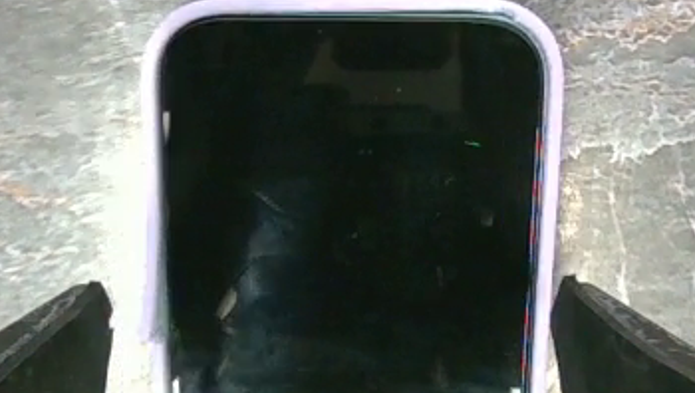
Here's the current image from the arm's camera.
### Depth to pixel x=229, y=195, please.
165 mm

### Give the depth of pixel x=275, y=116 relative to the camera.
162 mm

### Would you say pixel x=90, y=213 sits under 300 mm away from the camera?
yes

### Checking: how far is pixel x=298, y=348 from my camera right now?
172 mm

### Does pixel x=455, y=169 lie beyond 400 mm of the camera?
no

### Guess how far pixel x=68, y=344 is from the lens.
123 mm

